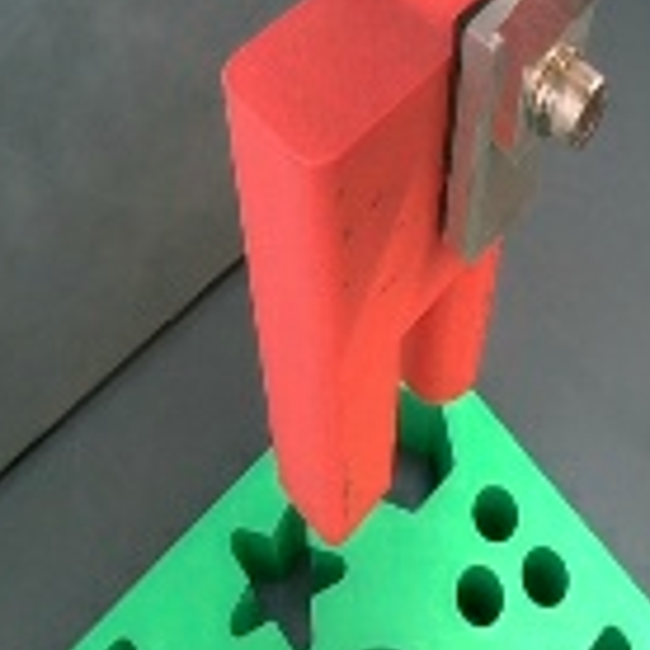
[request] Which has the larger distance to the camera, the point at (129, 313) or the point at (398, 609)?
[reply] point at (129, 313)
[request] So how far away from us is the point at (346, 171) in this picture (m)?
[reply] 0.115
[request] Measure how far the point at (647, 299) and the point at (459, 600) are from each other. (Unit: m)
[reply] 0.203
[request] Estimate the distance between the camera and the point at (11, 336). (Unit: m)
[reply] 0.419
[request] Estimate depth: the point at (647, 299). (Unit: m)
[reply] 0.456
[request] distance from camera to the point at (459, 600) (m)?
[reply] 0.363
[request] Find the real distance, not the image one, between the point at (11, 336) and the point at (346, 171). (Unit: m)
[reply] 0.352
